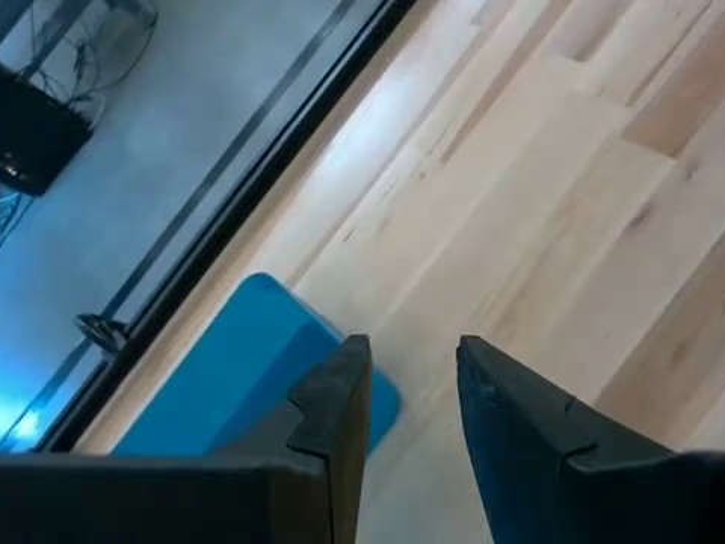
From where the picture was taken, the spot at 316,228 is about 40.9 centimetres away.
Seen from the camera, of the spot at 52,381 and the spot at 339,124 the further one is the spot at 52,381.
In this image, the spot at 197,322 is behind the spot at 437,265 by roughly 9.5 centimetres.
